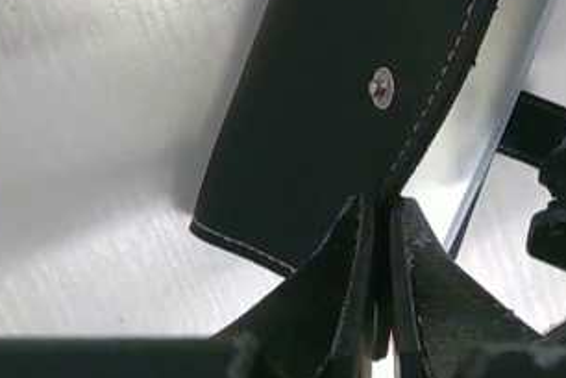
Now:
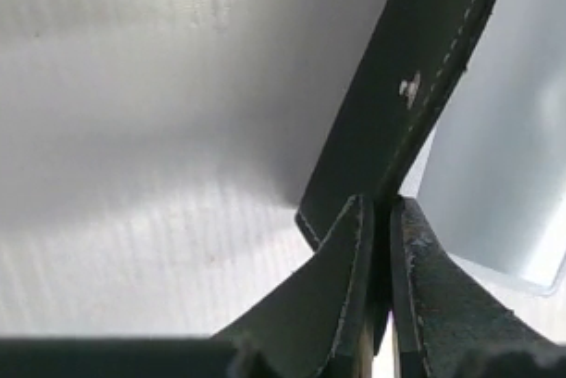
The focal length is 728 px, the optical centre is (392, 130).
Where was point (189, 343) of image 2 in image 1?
on the gripper
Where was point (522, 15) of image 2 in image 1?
hidden
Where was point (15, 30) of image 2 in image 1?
out of view
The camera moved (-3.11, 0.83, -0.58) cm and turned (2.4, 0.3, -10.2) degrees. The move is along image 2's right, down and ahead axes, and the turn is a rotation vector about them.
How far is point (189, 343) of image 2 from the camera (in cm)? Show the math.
Match in image 1: it moves with the camera, so can't triangulate
Depth by eye ~ 3.4 cm
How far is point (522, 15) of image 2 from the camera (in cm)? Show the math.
Match in image 1: hidden, so can't triangulate
Depth by eye ~ 19.2 cm
